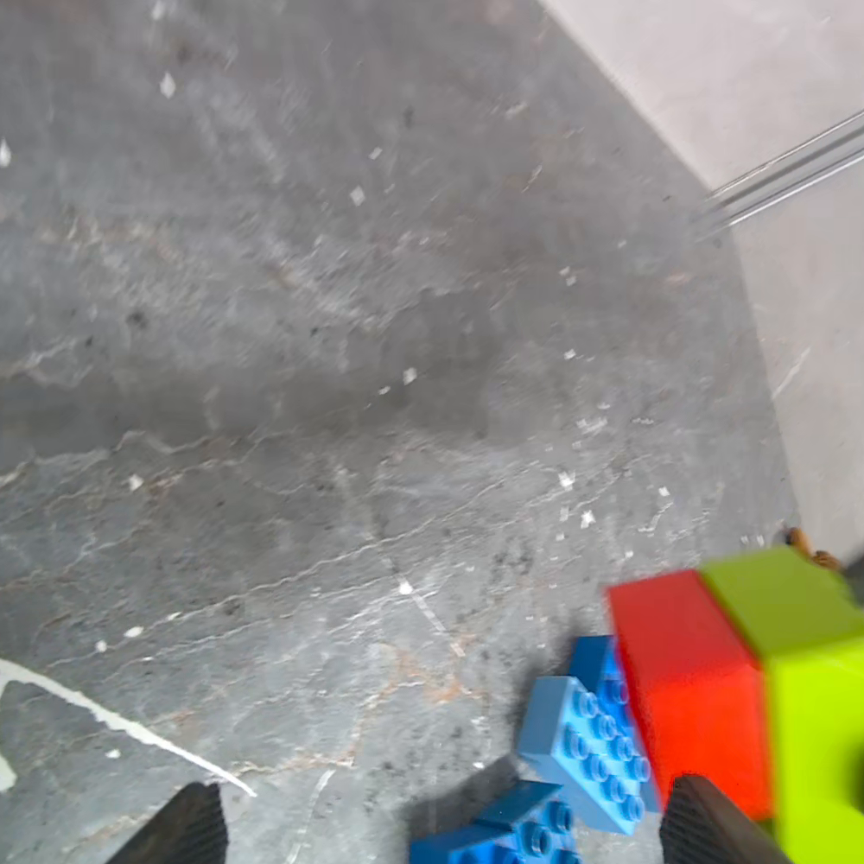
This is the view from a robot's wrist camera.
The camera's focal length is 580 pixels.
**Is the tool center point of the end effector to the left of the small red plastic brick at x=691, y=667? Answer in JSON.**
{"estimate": true}

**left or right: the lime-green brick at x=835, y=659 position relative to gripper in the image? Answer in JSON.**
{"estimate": "right"}

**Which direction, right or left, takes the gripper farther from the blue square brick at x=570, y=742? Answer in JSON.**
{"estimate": "left"}

